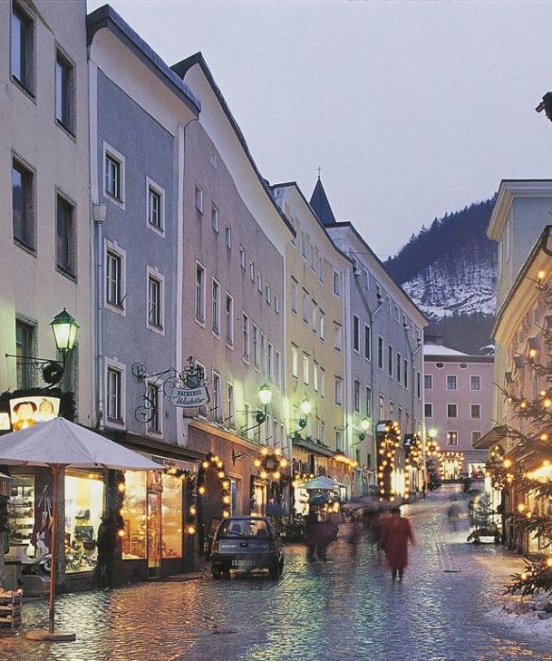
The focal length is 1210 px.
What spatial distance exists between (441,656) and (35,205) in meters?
13.1

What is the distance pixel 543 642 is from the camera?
1411 cm

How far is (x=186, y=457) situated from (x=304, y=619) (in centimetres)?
1521

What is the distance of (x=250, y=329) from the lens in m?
44.1

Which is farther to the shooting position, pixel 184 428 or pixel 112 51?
pixel 184 428

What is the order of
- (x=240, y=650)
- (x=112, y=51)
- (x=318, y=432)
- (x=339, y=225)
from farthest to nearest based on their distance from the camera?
(x=339, y=225) → (x=318, y=432) → (x=112, y=51) → (x=240, y=650)

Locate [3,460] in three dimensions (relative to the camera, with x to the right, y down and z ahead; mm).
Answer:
(-3185, 1515, 14148)

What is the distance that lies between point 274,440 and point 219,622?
3153 centimetres

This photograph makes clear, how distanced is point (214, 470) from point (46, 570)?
45.5ft

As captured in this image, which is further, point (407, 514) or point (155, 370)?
point (407, 514)

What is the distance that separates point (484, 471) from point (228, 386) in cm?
1623

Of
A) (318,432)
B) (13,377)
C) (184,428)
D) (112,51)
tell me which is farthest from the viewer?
(318,432)

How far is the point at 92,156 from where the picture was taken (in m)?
26.1

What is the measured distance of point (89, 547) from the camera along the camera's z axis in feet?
81.4

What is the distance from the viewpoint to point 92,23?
25969mm

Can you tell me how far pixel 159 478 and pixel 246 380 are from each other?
44.0 feet

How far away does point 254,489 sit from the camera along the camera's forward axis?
144 feet

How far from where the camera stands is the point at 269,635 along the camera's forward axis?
14.9 meters

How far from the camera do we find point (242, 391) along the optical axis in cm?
4209

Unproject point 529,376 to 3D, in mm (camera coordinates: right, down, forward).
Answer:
(8394, 1513, 40062)

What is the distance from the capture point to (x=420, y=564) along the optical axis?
108 feet

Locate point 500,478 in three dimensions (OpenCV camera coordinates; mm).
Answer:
(3198, 2103, 17250)
